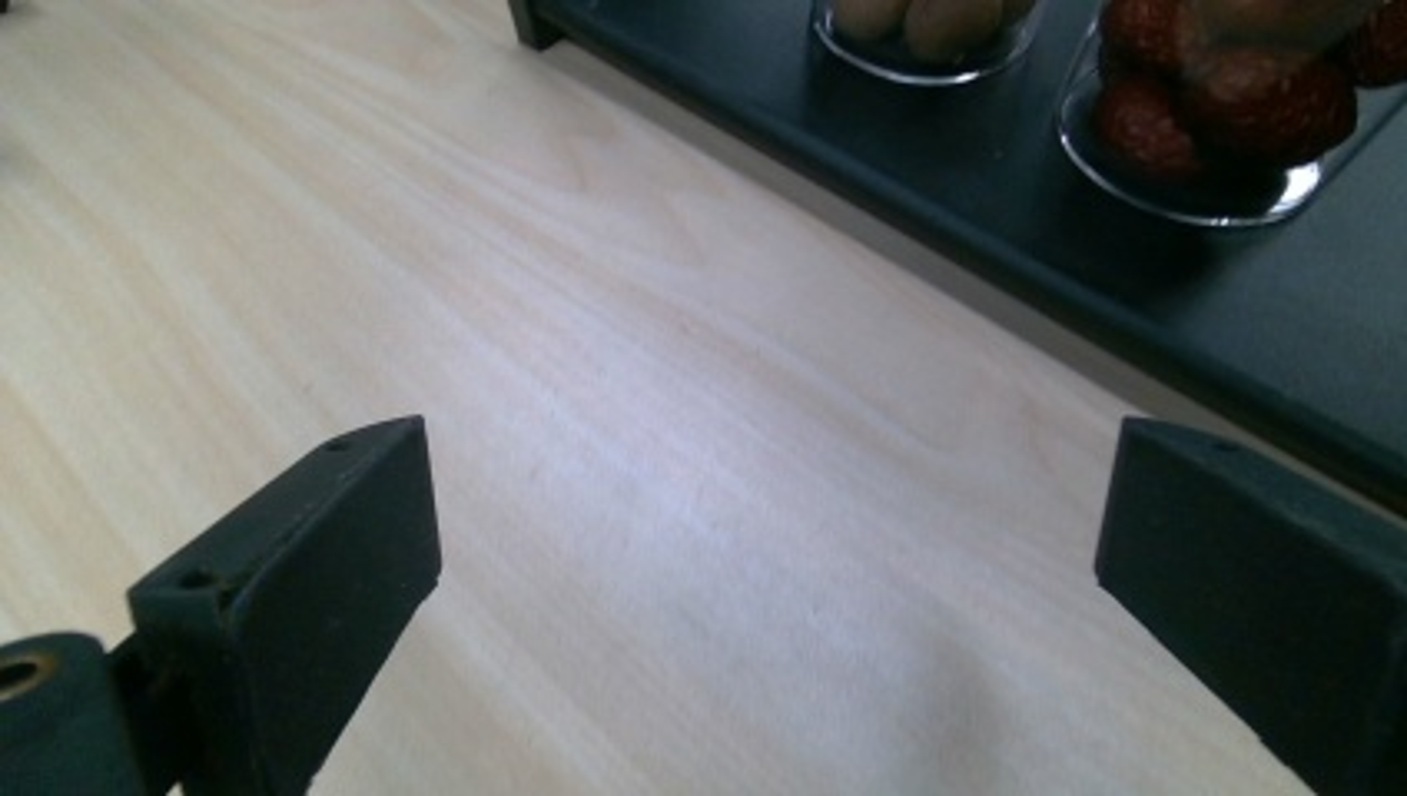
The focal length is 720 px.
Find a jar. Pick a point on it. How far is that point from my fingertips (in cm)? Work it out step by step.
Where the fingertips would meet: at (759, 439), depth ~ 11.2 cm
Jar: at (924, 41), depth ~ 18.7 cm
Forward = object depth - fingertip depth = 18.7 - 11.2 = 7.5 cm
Right of the fingertips ~ 4.9 cm
Down from the fingertips ~ -9.9 cm
Straight-line distance = sqrt(forward**2 + right**2 + down**2) = sqrt(7.5**2 + 4.9**2 + (-9.9)**2) = 13.4 cm
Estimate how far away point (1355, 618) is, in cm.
6.1
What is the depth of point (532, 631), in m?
0.13
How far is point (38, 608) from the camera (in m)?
0.14
